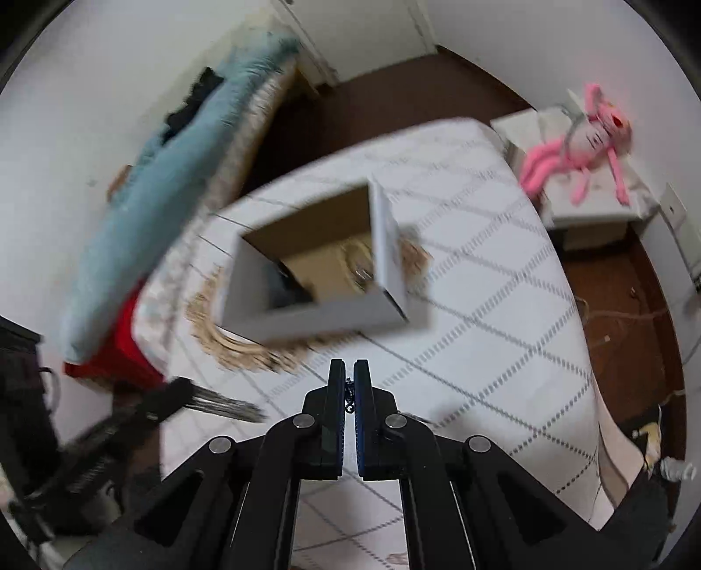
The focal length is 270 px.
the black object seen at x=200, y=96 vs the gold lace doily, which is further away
The black object.

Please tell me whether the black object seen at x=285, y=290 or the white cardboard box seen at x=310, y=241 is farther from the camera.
The white cardboard box.

